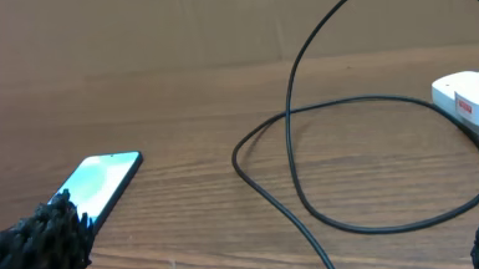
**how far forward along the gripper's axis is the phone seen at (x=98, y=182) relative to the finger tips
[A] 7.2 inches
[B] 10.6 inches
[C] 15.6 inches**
B

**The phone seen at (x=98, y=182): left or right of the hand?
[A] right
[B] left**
B

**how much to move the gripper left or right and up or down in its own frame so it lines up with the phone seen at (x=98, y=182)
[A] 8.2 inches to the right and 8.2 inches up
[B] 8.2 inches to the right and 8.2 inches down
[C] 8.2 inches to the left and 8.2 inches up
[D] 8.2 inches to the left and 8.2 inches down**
D

